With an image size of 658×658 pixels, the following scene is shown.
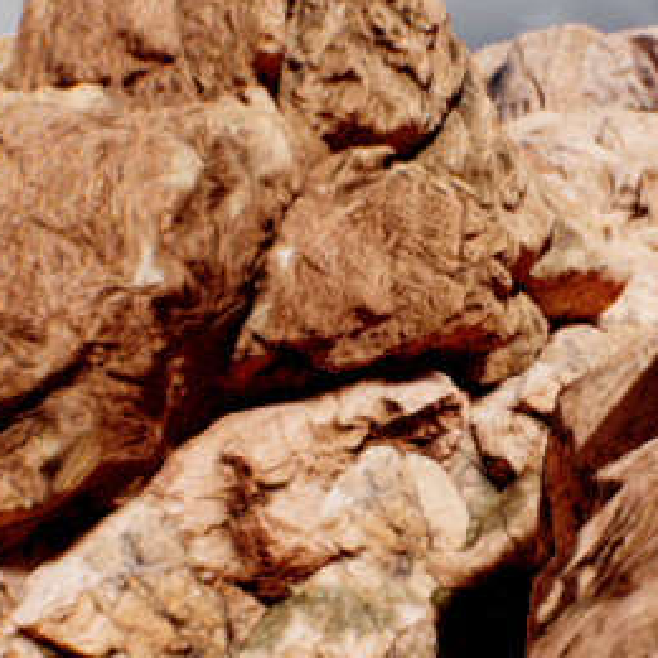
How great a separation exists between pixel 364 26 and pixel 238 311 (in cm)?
1573

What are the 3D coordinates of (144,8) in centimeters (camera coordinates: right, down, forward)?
(-816, -1480, 4279)

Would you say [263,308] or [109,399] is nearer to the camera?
[109,399]

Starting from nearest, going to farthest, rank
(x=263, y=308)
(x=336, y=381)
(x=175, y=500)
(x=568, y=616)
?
1. (x=568, y=616)
2. (x=175, y=500)
3. (x=263, y=308)
4. (x=336, y=381)

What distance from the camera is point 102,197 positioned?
32381mm

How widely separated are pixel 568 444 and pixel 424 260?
716 inches

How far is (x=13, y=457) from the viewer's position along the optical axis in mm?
32030

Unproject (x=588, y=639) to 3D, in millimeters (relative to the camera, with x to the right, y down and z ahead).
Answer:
(2570, 3069, 7361)

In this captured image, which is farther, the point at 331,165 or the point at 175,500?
the point at 331,165

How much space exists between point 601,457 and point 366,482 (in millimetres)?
19810

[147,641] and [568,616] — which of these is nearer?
[568,616]

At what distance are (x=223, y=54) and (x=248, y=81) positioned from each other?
1.71 metres

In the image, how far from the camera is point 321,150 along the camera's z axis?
43.2m

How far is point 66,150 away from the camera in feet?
108

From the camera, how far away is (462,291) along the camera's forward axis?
136 ft

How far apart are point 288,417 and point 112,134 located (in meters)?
14.2

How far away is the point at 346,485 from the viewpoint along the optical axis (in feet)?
129

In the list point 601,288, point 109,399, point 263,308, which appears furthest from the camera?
point 601,288

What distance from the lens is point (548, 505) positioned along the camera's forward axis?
25142 mm

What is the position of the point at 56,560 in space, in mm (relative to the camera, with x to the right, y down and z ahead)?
(-11027, 9851, 35003)

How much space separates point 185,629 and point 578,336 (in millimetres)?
26620

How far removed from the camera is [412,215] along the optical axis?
1562 inches

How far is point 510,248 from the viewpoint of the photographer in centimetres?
4224
